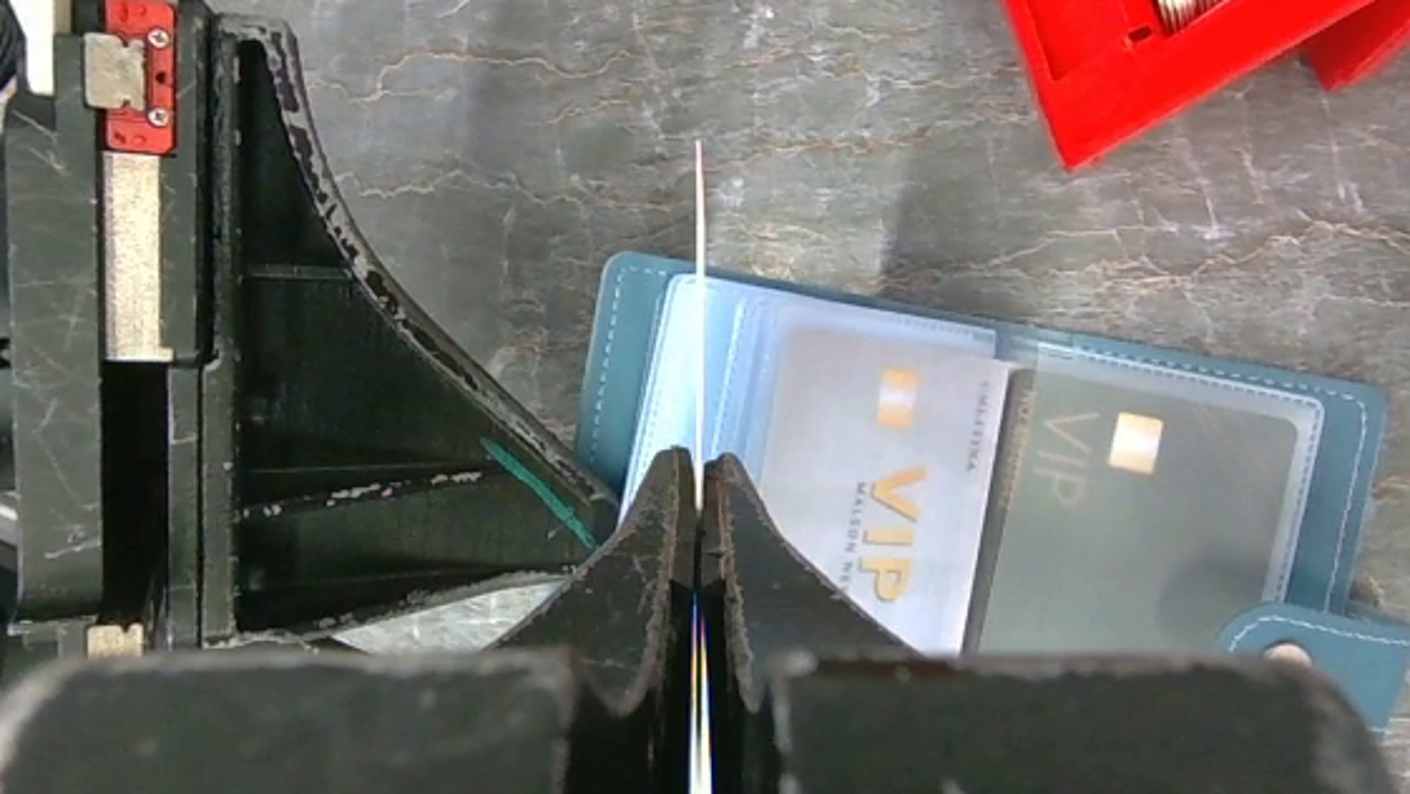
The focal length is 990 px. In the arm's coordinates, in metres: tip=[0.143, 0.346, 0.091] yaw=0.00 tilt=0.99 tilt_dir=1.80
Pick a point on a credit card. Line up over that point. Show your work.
Credit card: at (885, 423)
Where the gripper would land: (795, 463)
Gap right in the image ~ 0.019 m
Gap up in the image ~ 0.008 m
Image right, in the arm's axes = (cos(yaw), sin(yaw)) = (cos(0.00), sin(0.00)) = (1.000, 0.000)
Image up, in the arm's axes = (-sin(yaw), cos(yaw)) = (0.000, 1.000)
Move = gap right * image right + gap up * image up = 0.019 * (1.000, 0.000) + 0.008 * (0.000, 1.000) = (0.019, 0.008) m
Goal = tip + move = (0.143, 0.346) + (0.019, 0.008) = (0.162, 0.354) m
Length of the move = sqrt(0.019**2 + 0.008**2) = 0.021 m
Lined up already (within 0.02 m)? 0.021 >= 0.02, so no
